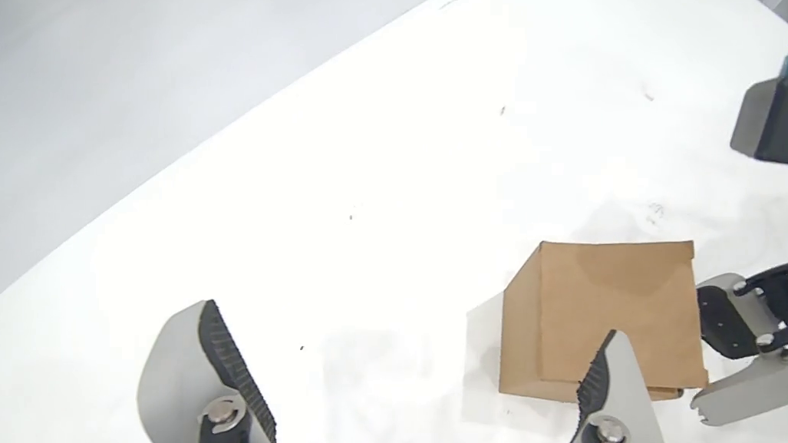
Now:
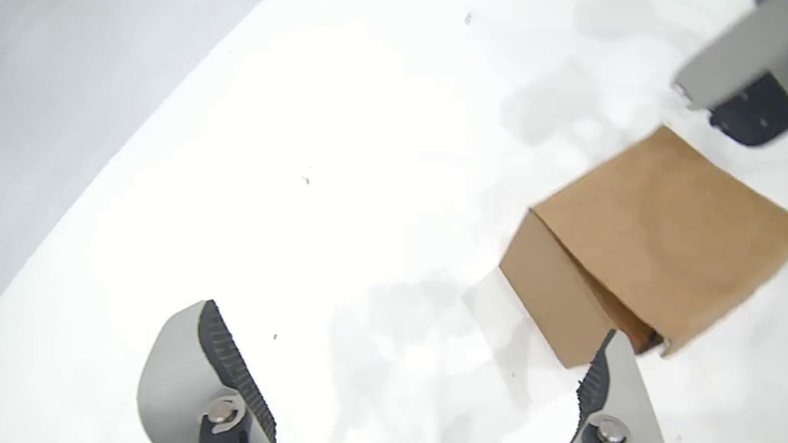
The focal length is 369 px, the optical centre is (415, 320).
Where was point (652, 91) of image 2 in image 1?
[645, 198]
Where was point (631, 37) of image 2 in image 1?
[634, 151]
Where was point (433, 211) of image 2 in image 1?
[458, 262]
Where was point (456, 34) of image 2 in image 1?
[495, 122]
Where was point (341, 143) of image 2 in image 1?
[388, 192]
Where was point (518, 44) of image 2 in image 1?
[544, 141]
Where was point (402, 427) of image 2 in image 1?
out of view
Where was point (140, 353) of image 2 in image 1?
hidden
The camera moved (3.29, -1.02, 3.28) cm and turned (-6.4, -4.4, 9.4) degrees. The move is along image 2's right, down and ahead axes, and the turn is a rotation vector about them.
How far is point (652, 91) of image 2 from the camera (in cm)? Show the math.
Same point in image 1: (645, 198)
Lens distortion: too large to triangulate
Depth by eye ~ 26.0 cm
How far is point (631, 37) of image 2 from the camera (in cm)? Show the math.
Same point in image 1: (634, 151)
Lens distortion: too large to triangulate
Depth by eye ~ 26.8 cm
